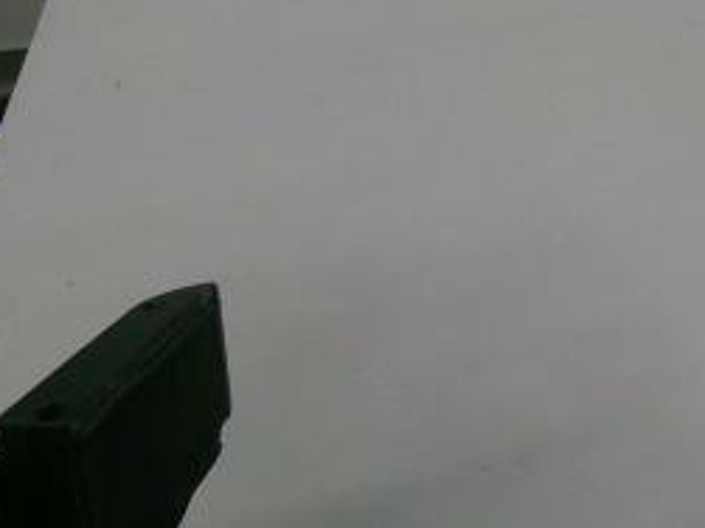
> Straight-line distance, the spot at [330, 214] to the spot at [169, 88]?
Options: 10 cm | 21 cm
10 cm
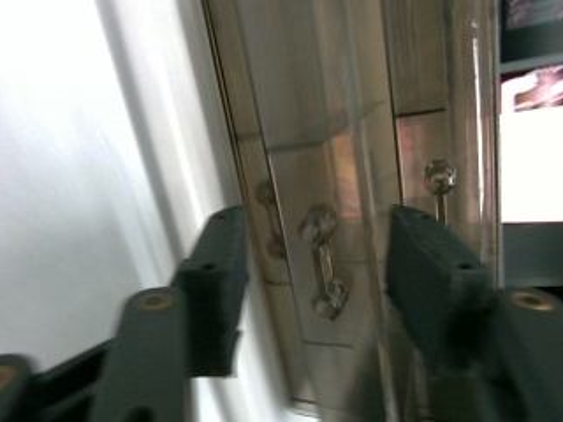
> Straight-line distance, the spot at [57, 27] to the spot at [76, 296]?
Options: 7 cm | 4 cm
7 cm
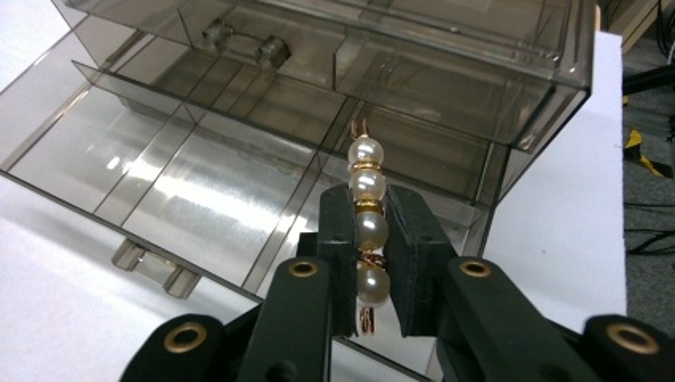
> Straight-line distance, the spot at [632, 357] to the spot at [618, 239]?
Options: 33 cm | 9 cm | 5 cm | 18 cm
18 cm
